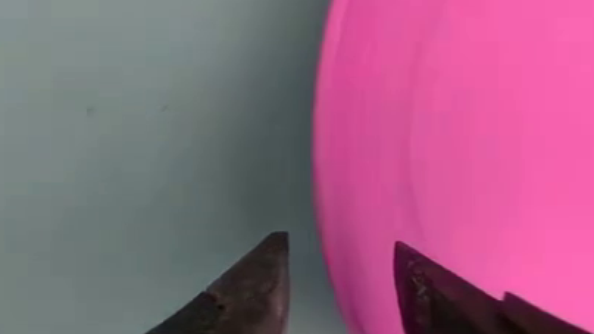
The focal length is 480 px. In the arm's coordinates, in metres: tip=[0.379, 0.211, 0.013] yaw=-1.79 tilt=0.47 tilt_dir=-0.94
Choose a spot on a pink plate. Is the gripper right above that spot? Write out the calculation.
Pink plate: at (537, 143)
Going straight down, the gripper lands at: (332, 247)
Gap right in the picture: about 0.067 m
Gap up in the picture: about 0.025 m
Picture right, in the arm's axes = (cos(yaw), sin(yaw)) = (cos(-1.79), sin(-1.79)) = (-0.217, -0.976)
Picture up, in the arm's axes = (-sin(yaw), cos(yaw)) = (0.976, -0.217)
Move = gap right * picture right + gap up * picture up = 0.067 * (-0.217, -0.976) + 0.025 * (0.976, -0.217) = (0.010, -0.071) m
Goal = tip + move = (0.379, 0.211) + (0.010, -0.071) = (0.389, 0.140) m
Distance to move = sqrt(0.010^2 + (-0.071)^2) = 0.072 m
Lined up (within 0.02 m)? 0.072 >= 0.02, so no
